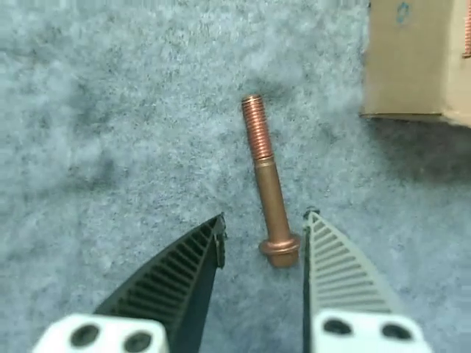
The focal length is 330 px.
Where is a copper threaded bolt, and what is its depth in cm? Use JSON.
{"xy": [266, 173], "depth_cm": 14.4}
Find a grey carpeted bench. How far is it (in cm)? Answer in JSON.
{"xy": [111, 110], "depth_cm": 13.6}
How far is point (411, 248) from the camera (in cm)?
17.1
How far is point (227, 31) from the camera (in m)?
0.140
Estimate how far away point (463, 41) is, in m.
0.102
